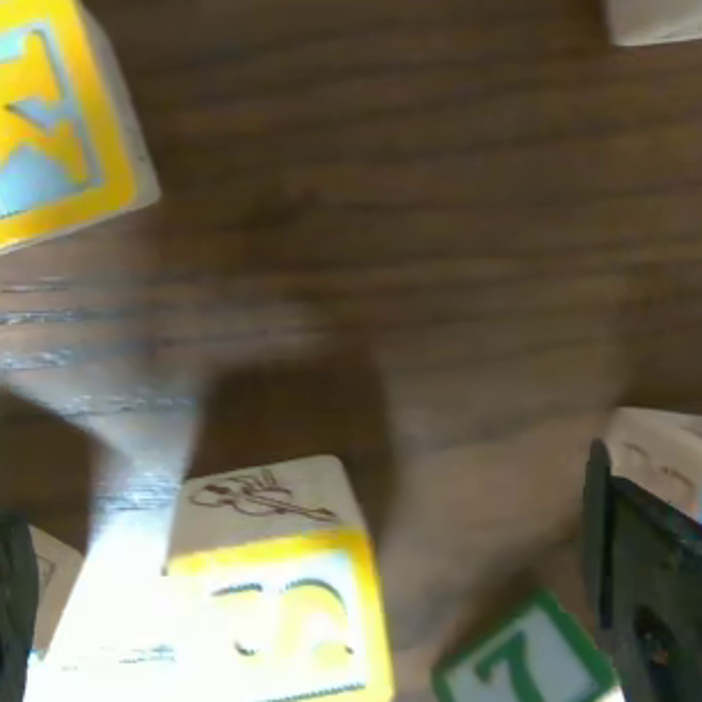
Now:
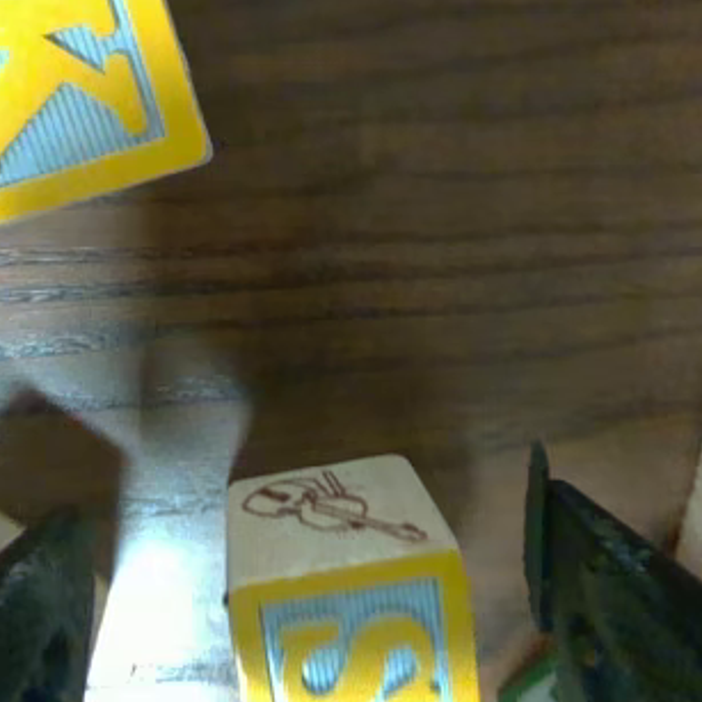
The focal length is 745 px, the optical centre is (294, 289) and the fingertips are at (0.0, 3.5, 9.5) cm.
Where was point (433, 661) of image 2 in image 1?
[347, 627]
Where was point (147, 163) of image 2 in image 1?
[91, 206]
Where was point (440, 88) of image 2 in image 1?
[354, 134]
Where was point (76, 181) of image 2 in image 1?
[34, 222]
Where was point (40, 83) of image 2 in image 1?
[2, 143]
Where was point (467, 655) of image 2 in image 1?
[377, 622]
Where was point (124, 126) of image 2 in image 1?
[71, 177]
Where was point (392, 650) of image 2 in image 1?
[310, 618]
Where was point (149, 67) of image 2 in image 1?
[90, 129]
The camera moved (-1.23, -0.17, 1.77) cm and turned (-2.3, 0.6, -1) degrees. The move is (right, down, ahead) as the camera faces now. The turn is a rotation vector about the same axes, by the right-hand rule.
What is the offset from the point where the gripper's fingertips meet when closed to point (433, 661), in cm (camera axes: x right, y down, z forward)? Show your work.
In image 1: (347, 627)
Lens distortion: small
With the camera's turn undone = (347, 627) rotated by (2.3, -0.6, 1) degrees = (333, 592)
Disparity in x = 333 − 433 = -100 px
Pixels from centre = 333 − 294 = 39 px
Depth = (focal length × move right − pixels from centre × move ahead) / disparity = (745 × (-1.23) − 39 × 1.77) / (-100) = (-916.35 − 69.03) / (-100) = -985.38 / (-100) = 9.9 cm
Right of the camera = (x − centre x) × depth / focal length = (433 − 294) × 9.9 / 745 = 1.8 cm
Down from the camera = (y − centre y) × depth / focal length = (661 − 289) × 9.9 / 745 = 4.9 cm
From the fingertips = (right, down, depth) − fingertips = (1.8, 4.9, 9.9) − (0.0, 3.5, 9.5) = (1.8, 1.4, 0.4) cm
Between the fingers? maybe
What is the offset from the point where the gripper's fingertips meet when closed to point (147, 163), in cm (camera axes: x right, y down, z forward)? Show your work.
In image 1: (91, 206)
Lens distortion: small
With the camera's turn undone = (91, 206) rotated by (2.3, -0.6, 1) degrees = (83, 172)
Disparity in x = 83 − 147 = -64 px
Pixels from centre = 83 − 294 = -211 px
Depth = (focal length × move right − pixels from centre × move ahead) / disparity = (745 × (-1.23) − (-211) × 1.77) / (-64) = (-916.35 − (-373.47)) / (-64) = -542.88 / (-64) = 8.5 cm
Right of the camera = (x − centre x) × depth / focal length = (147 − 294) × 8.5 / 745 = -1.7 cm
Down from the camera = (y − centre y) × depth / focal length = (163 − 289) × 8.5 / 745 = -1.4 cm
From the fingertips = (right, down, depth) − fingertips = (-1.7, -1.4, 8.5) − (0.0, 3.5, 9.5) = (-1.7, -4.9, -1.0) cm
Between the fingers? no
